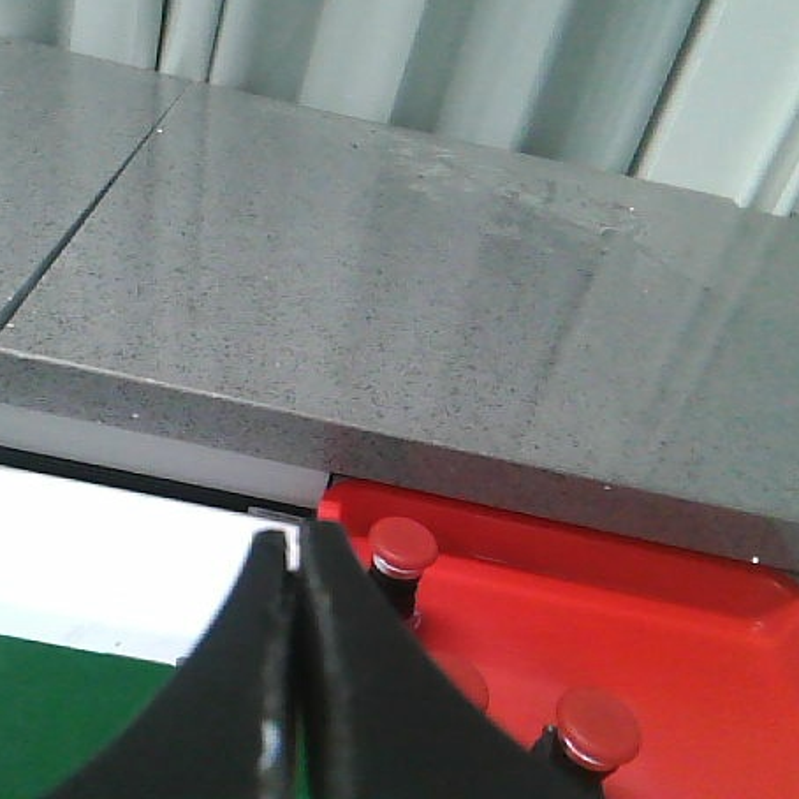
> In gripper-forward terms, how far away is the red button located at (599, 729) from the tips?
1. 0.914 metres
2. 0.102 metres
3. 0.213 metres
4. 0.441 metres
3.
> How far to the left or right of where the gripper is pointing is the red button located at (599, 729)?
1. right 0.134 metres
2. left 0.134 metres
1.
> Check the wrist cam and decide if the hand goes up or down to aim at the red button located at (599, 729).
1. down
2. up
1.
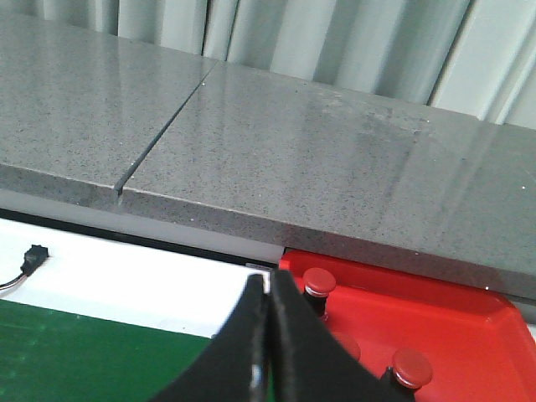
> In gripper-forward terms, how far away is the red button located at (412, 368) from the tips?
1. 0.212 metres
2. 0.363 metres
3. 0.621 metres
1.
> How far to the left or right of where the gripper is pointing is the red button located at (412, 368)?
1. right 0.134 metres
2. left 0.134 metres
1.
> Check the wrist cam and decide if the hand goes up or down to aim at the red button located at (412, 368).
1. up
2. down
2.
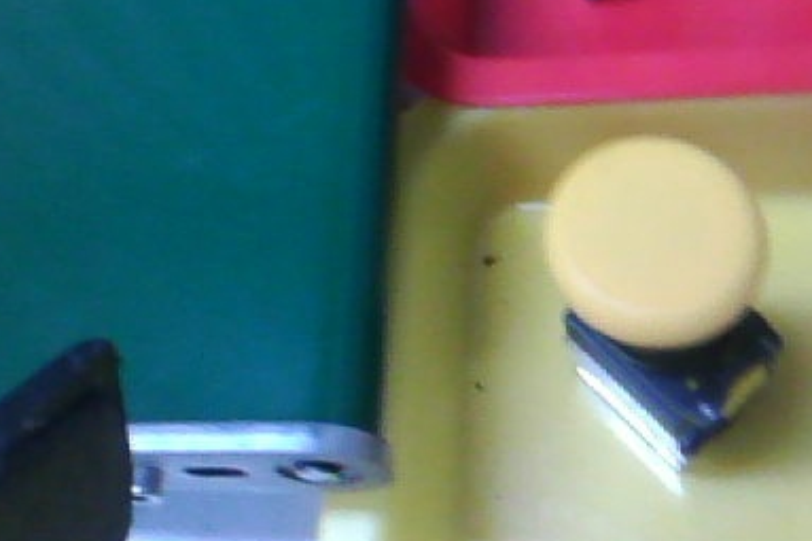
> In gripper-forward terms, how far away is the yellow button located at (656, 234) from the tips?
1. 0.063 metres
2. 0.101 metres
3. 0.163 metres
1.
> How far to the left or right of where the gripper is pointing is the yellow button located at (656, 234)?
1. right 0.029 metres
2. left 0.029 metres
1.
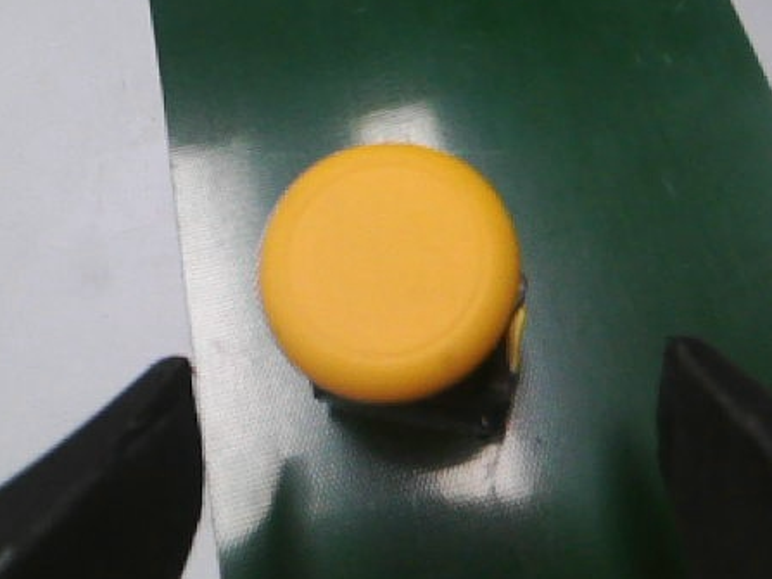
> In gripper-forward terms, how far away is the yellow button located at (389, 273) from the tips?
1. 0.011 metres
2. 0.022 metres
1.
> How far to the left or right of where the gripper is pointing is the yellow button located at (389, 273) (meters)?
Left 0.008 metres.
